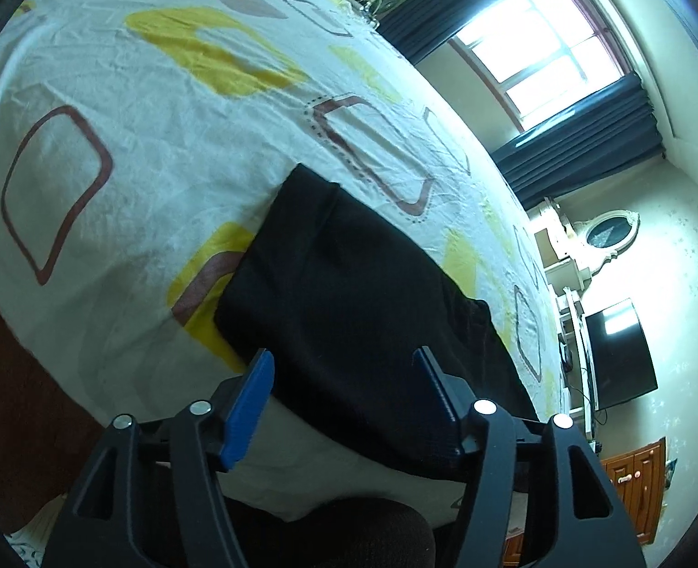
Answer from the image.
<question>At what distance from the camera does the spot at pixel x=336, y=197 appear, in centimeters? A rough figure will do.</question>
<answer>About 21 cm</answer>
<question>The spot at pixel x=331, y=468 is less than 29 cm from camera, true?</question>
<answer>Yes</answer>
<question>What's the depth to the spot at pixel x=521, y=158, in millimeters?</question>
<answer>About 2620 mm</answer>
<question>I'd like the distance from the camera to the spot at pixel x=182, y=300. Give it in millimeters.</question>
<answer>About 138 mm</answer>
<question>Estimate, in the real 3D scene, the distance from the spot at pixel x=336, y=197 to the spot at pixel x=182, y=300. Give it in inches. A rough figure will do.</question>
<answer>About 5 in</answer>
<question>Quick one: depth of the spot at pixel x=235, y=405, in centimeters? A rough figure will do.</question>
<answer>About 7 cm</answer>
